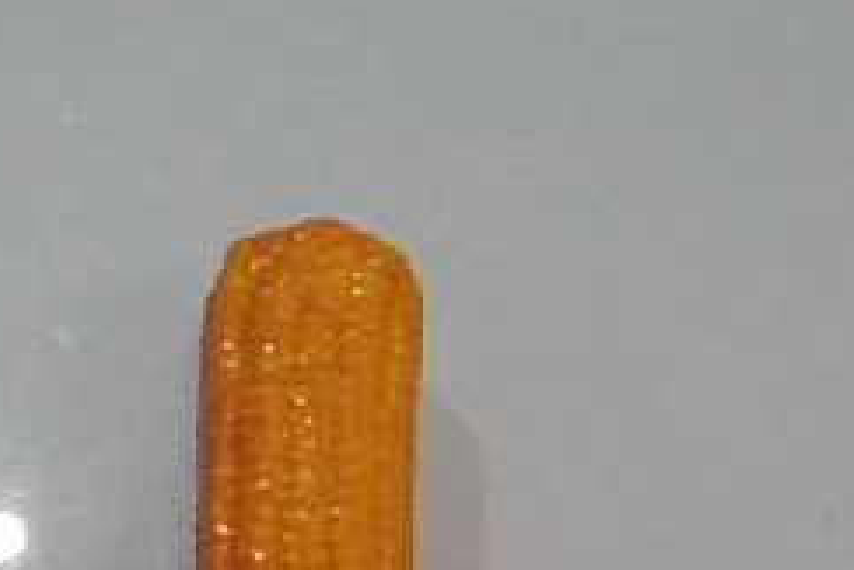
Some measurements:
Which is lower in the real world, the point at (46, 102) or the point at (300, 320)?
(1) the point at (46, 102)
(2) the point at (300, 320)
1
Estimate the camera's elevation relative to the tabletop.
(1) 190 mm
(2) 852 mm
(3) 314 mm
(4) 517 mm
3
